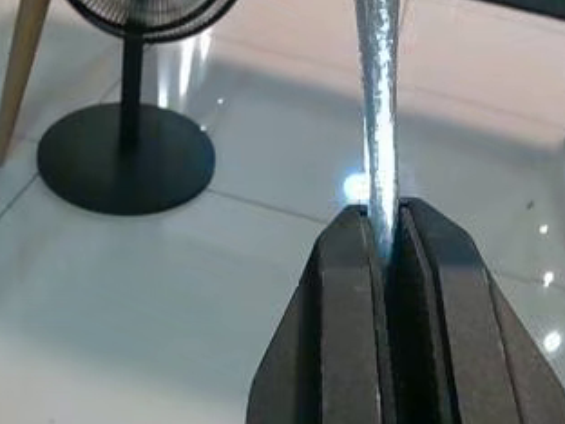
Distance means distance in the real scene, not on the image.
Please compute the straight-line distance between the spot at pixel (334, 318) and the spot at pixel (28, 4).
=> 114.2 centimetres.
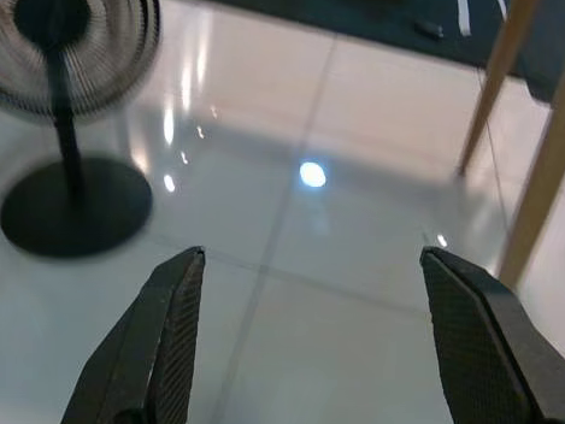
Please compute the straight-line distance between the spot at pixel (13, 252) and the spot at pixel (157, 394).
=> 97.8 centimetres.
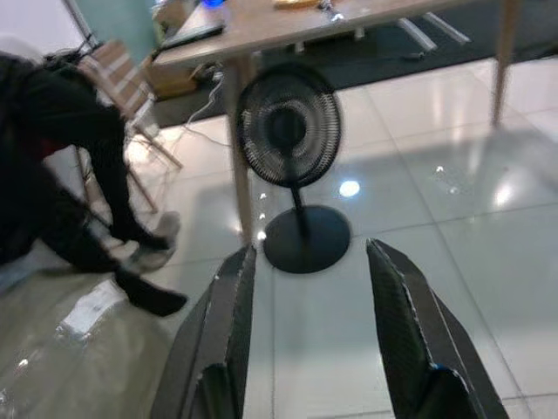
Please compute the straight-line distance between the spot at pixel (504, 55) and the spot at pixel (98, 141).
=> 140.3 centimetres.
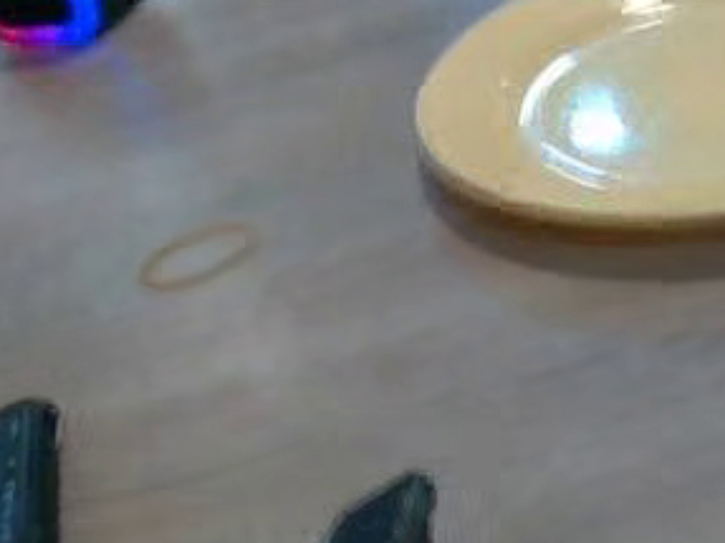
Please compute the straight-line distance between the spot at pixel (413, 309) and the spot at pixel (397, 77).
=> 17.8 centimetres.
